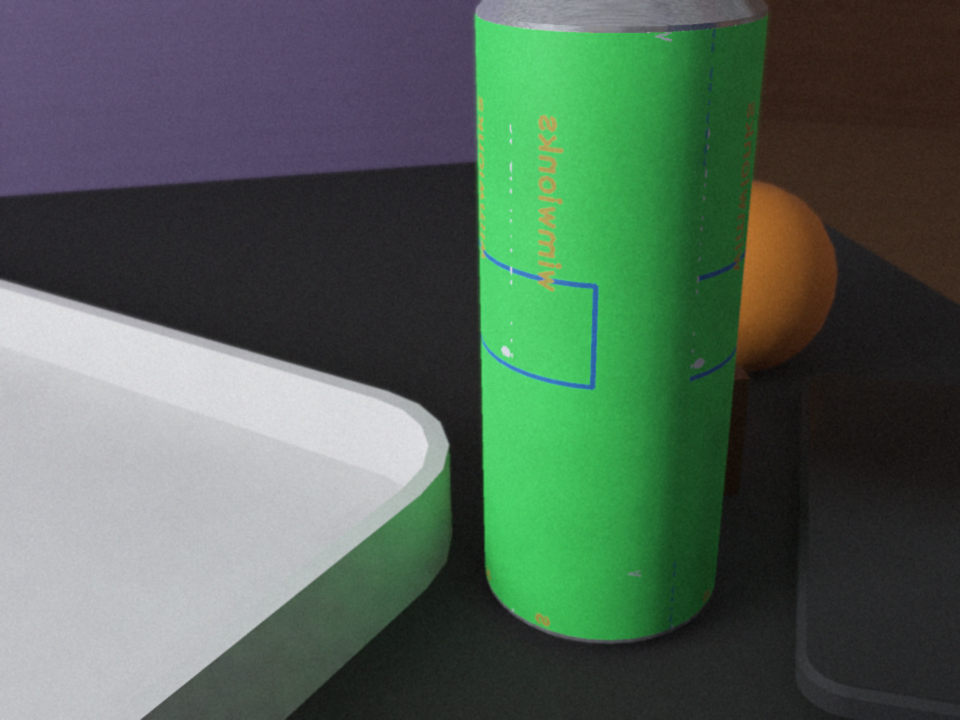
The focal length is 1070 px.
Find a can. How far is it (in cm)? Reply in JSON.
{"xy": [611, 300], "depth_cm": 19.3}
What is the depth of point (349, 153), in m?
0.582
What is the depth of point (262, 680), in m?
0.205
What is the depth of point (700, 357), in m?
0.203
